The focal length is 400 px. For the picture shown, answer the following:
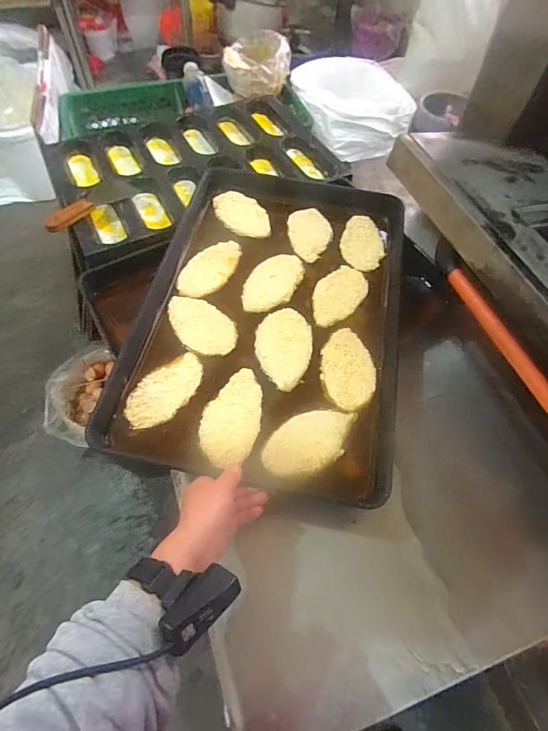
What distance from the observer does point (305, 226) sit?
777 millimetres

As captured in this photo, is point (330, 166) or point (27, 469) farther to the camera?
point (27, 469)

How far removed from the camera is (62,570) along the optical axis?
1.18 m

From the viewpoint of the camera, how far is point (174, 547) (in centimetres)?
38.8

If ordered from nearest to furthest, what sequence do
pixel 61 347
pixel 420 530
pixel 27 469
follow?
pixel 420 530 < pixel 27 469 < pixel 61 347

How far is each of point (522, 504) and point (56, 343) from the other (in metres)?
1.56

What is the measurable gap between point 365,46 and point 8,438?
8.469 feet

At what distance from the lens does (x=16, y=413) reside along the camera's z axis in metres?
1.41

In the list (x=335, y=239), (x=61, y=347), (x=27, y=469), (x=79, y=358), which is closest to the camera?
(x=335, y=239)

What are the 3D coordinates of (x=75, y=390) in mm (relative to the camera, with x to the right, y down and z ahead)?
(-589, 73, 1187)

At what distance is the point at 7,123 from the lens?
5.721 ft

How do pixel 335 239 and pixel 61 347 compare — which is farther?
pixel 61 347

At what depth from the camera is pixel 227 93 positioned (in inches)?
45.44

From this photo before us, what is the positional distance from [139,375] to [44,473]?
3.054 ft

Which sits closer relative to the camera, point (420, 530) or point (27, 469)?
point (420, 530)

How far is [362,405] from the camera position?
1.950ft

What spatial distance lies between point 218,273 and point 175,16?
2.34m

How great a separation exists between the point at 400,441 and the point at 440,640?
0.26m

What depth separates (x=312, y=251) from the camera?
74.2cm

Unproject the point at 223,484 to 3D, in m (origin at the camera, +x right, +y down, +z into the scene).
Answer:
(-0.060, 0.142, 0.477)

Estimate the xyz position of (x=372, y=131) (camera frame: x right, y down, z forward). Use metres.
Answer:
(0.266, -0.633, 1.082)

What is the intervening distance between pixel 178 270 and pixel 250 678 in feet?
1.99

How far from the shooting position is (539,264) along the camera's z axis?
0.51 meters
